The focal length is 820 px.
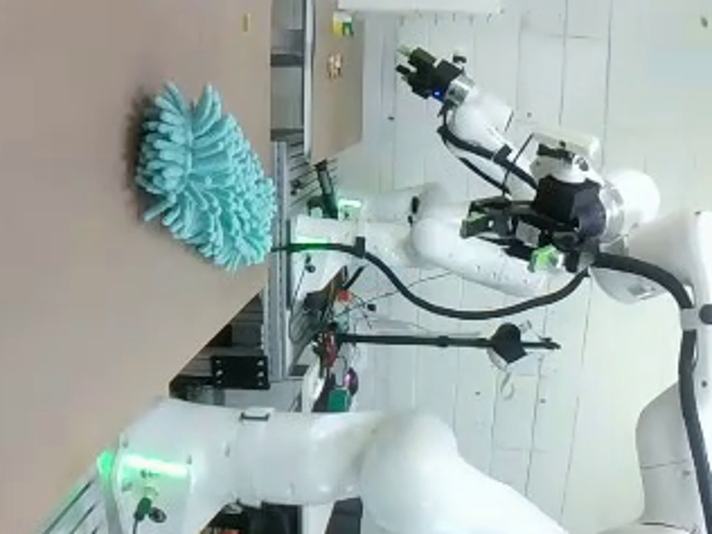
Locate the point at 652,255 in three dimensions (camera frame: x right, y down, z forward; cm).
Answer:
(38.9, -2.3, 103.1)

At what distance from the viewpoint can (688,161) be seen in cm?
313.7

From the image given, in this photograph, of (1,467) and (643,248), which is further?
(643,248)

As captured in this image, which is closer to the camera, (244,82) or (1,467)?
(1,467)

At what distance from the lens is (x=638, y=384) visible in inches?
130.53

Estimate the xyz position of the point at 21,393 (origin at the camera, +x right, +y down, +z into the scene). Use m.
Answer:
(-0.185, 0.066, 0.421)

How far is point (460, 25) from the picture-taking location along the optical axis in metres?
3.109

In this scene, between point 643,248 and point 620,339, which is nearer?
point 643,248

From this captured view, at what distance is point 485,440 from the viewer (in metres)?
3.437

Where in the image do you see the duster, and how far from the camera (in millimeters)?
[208,172], 668 millimeters

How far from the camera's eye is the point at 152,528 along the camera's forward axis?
894 mm

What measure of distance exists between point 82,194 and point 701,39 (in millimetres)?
3114

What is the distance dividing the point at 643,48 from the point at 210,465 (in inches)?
108.81

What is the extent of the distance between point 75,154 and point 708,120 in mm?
3114

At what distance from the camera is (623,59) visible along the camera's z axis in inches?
121.31

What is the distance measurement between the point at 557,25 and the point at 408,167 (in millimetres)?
826

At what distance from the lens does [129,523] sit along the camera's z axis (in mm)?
883

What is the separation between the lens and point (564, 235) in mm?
924
